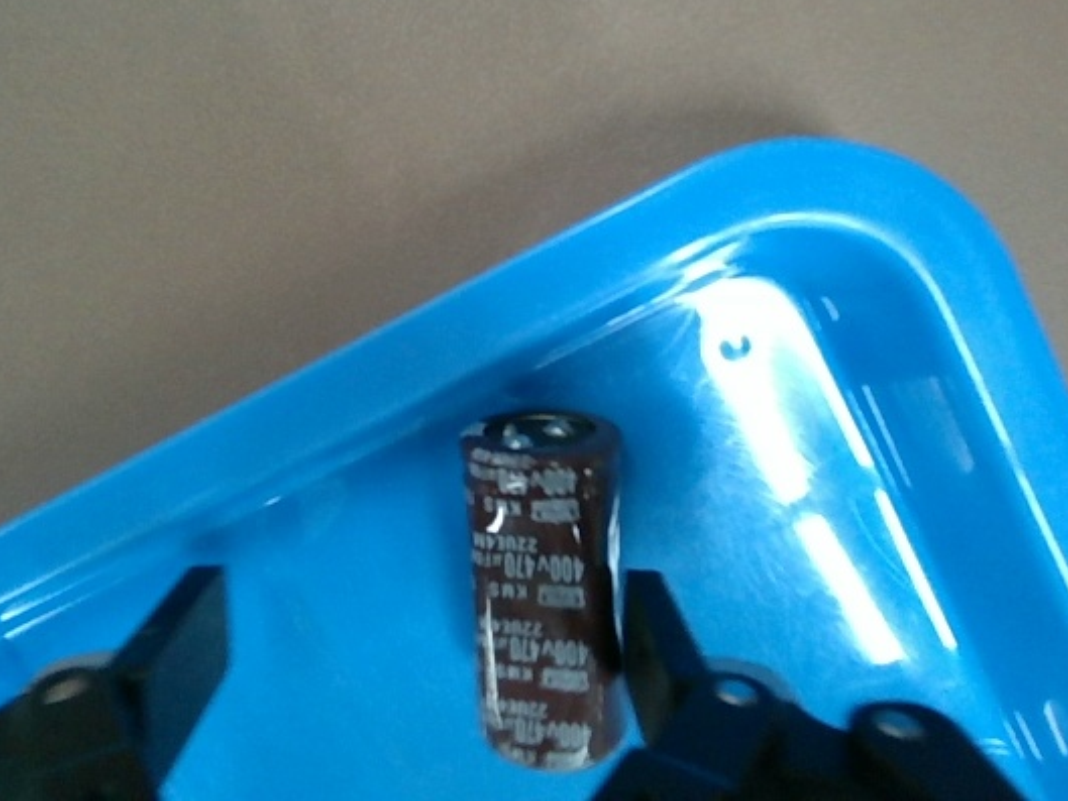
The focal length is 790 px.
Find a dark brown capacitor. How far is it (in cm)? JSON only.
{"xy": [542, 608], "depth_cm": 13.6}
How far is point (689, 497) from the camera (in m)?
0.157
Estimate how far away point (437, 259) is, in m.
0.157
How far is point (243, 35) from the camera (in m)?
0.153
